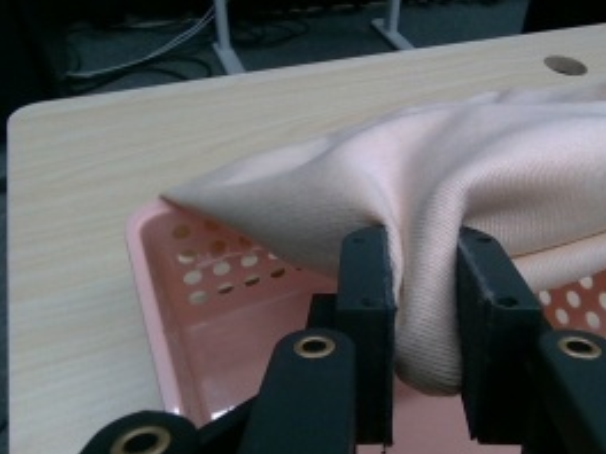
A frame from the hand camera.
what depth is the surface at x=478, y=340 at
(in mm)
about 75 mm
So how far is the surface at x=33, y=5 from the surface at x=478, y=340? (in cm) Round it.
about 173 cm
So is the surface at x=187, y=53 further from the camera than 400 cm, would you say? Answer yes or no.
no
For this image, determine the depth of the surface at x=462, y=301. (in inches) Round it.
about 3 in
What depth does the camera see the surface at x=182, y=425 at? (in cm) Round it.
about 6 cm
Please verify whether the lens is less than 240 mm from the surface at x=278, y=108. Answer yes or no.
no
